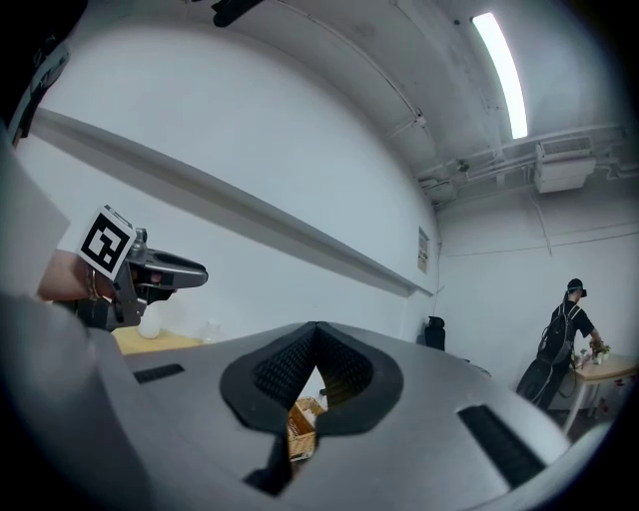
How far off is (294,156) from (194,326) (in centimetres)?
104.1

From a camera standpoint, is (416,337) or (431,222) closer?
(416,337)

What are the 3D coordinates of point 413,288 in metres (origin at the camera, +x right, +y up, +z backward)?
(1.195, -0.479, -1.714)

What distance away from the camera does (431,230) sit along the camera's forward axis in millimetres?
2080

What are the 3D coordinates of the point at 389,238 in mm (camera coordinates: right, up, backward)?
(609, 119, -1245)

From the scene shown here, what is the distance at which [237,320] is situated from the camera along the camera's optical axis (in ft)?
2.219

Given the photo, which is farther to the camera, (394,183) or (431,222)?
(431,222)

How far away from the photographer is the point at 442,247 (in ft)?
7.016

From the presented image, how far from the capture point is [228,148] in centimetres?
56.5

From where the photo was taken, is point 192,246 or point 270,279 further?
point 270,279

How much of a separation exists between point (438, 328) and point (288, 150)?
259.3 centimetres

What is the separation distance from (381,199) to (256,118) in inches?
44.54

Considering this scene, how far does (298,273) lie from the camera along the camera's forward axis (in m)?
0.901

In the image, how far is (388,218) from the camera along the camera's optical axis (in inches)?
50.35

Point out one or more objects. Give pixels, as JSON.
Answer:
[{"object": "box", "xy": [301, 422]}]

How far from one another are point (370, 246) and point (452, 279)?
1901mm

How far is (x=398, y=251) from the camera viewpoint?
52.10 inches

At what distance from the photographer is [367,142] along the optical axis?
1262 millimetres
